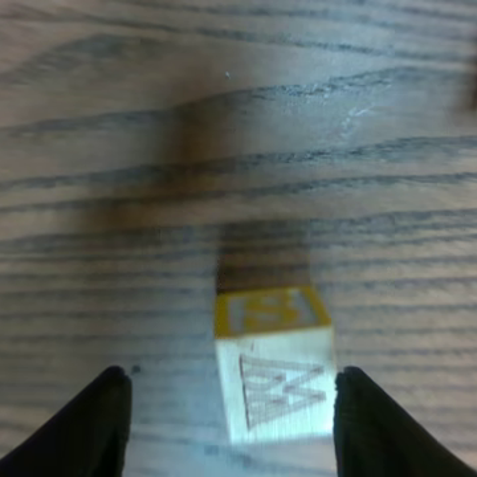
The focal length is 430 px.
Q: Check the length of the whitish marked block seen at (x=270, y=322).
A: 38 mm.
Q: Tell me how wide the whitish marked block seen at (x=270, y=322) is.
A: 26 mm.
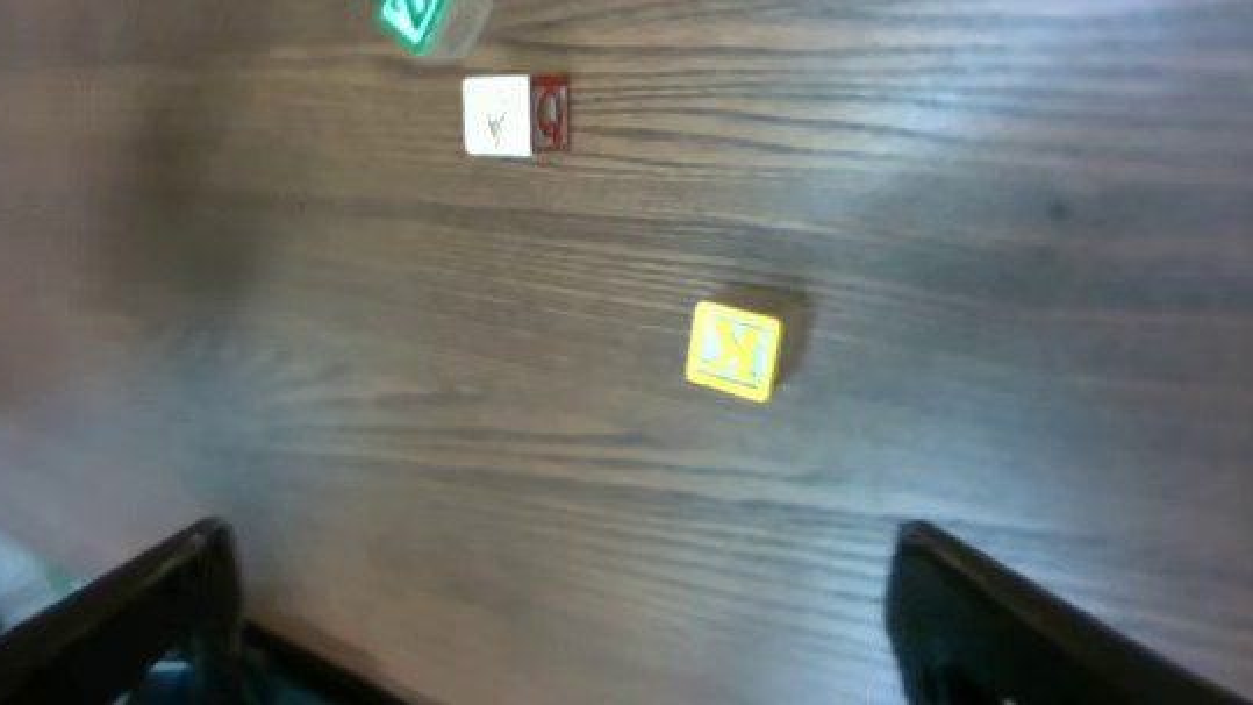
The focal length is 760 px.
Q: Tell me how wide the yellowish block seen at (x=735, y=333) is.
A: 29 mm.
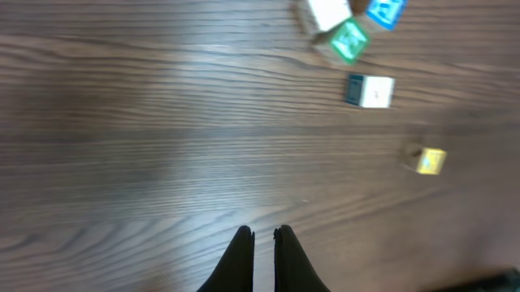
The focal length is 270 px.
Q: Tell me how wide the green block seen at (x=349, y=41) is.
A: 31 mm.
